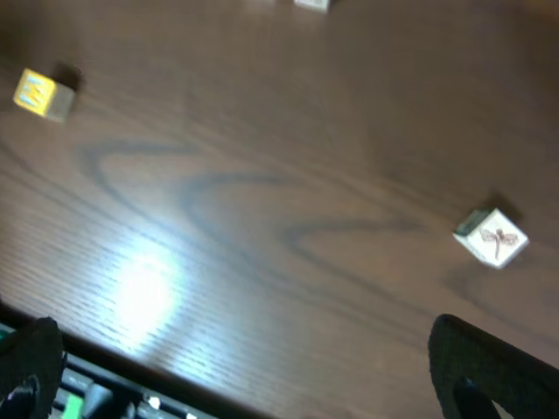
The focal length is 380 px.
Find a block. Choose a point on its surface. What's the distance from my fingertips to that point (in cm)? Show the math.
Where the fingertips would meet: pixel (239, 346), depth ≈ 9.5 cm
Block: pixel (488, 233), depth ≈ 27.0 cm
Forward = object depth − fingertip depth = 27.0 − 9.5 = 17.5 cm
Right of the fingertips ≈ 17.9 cm
Down from the fingertips ≈ -1.7 cm
Straight-line distance = √(forward² + right² + down²) = √(17.5² + 17.9² + (-1.7)²) = 25.1 cm
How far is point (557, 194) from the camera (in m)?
0.289
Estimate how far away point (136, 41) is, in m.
0.331
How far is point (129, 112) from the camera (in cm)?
33.4
